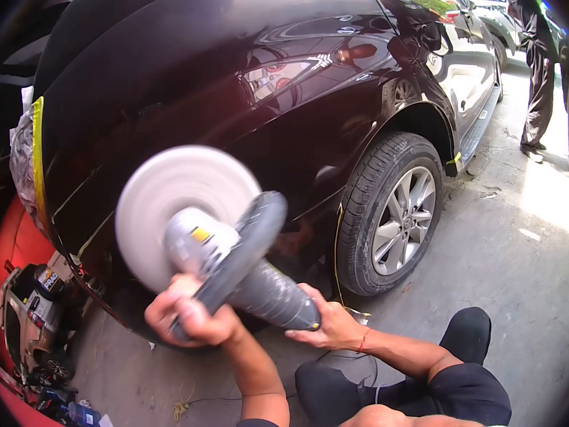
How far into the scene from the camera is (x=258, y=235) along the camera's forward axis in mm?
197

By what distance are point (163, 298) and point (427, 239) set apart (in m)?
1.042

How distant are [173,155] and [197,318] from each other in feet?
0.715

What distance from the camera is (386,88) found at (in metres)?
0.991

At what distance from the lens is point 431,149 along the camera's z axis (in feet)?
2.085

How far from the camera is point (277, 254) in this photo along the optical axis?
2.015ft

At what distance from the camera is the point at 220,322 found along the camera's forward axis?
0.605 feet

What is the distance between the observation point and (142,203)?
0.264m

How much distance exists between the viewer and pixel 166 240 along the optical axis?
23.1cm

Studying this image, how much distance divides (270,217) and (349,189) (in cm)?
42.7

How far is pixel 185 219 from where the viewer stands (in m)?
0.239

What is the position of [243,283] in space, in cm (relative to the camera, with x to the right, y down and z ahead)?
(-4.8, 8.2, 24.6)

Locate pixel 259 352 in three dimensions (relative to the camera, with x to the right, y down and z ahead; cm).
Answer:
(-3.9, 21.1, 28.4)

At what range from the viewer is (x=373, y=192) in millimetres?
550

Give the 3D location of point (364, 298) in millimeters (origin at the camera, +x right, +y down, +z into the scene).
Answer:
(391, 416, 962)

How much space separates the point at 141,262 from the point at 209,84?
46.0 cm

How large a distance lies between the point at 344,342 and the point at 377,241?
434mm
